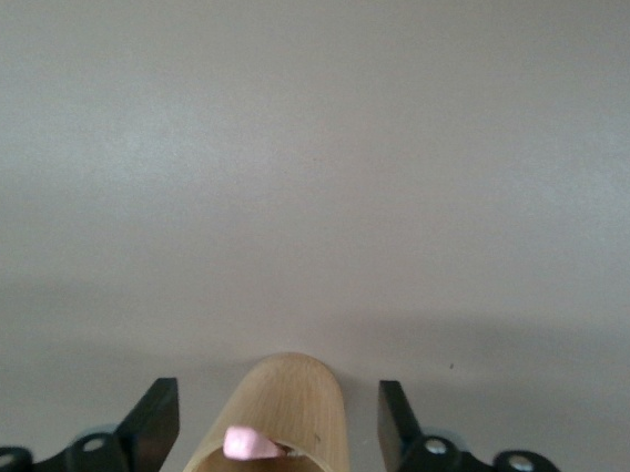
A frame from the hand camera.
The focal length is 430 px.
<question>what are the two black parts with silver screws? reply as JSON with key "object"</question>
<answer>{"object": "gripper fingers"}</answer>
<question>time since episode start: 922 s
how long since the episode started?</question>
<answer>922 s</answer>
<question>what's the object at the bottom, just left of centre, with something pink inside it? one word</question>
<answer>Cup</answer>
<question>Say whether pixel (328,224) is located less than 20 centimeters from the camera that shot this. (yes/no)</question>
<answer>no</answer>
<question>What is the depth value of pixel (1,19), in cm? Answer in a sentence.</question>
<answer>From the lens, pixel (1,19) is about 31.8 centimeters away.</answer>
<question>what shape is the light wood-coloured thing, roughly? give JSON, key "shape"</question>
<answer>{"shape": "cylinder"}</answer>
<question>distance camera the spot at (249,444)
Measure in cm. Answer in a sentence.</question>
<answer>The depth of the spot at (249,444) is 11.7 centimeters.</answer>
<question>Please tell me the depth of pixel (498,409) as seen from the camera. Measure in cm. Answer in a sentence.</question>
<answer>Along the camera's viewing axis, pixel (498,409) is 31.2 centimeters out.</answer>
